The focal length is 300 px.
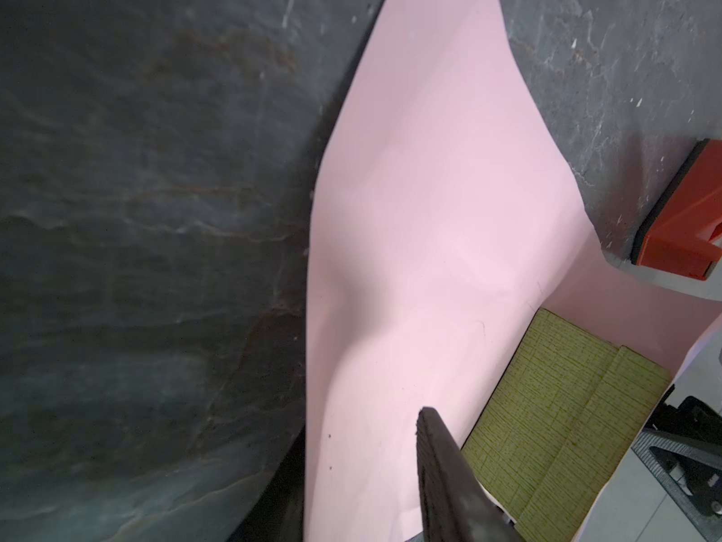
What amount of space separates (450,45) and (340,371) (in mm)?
101

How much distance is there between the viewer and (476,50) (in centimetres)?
8.5

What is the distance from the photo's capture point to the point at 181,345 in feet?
0.239

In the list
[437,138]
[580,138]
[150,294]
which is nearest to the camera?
[150,294]

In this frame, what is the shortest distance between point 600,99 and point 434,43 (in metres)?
0.130

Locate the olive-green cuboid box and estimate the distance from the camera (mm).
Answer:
[564, 422], 193 mm

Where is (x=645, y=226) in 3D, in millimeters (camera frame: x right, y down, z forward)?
(318, -46, 323)

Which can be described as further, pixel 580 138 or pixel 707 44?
pixel 707 44

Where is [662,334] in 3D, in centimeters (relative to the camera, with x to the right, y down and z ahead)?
(17.5, 3.4, 17.0)

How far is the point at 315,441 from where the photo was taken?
9.2cm

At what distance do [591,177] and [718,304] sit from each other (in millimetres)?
91

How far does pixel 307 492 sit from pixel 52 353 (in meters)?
0.065

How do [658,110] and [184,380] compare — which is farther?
[658,110]

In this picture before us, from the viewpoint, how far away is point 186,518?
9.7 cm

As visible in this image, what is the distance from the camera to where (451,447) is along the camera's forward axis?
0.080m

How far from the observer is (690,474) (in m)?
0.225

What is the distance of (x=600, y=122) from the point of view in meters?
0.158

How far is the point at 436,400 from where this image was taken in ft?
0.559
